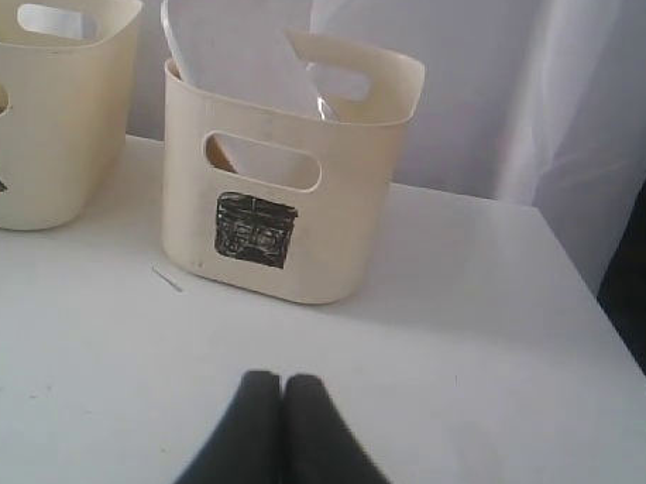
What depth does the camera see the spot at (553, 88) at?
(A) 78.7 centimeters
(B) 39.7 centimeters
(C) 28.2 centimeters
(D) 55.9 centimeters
(A) 78.7 centimeters
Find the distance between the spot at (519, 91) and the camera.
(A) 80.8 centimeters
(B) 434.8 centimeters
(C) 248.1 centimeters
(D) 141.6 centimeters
(A) 80.8 centimeters
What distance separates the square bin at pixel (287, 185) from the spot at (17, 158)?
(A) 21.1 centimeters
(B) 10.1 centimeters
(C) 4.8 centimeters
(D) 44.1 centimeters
(A) 21.1 centimeters
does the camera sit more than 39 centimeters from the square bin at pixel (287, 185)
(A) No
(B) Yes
(B) Yes
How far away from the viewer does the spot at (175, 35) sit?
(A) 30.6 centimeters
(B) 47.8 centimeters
(B) 47.8 centimeters
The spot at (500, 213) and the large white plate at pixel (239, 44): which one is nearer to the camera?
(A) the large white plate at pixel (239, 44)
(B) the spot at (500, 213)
(A) the large white plate at pixel (239, 44)
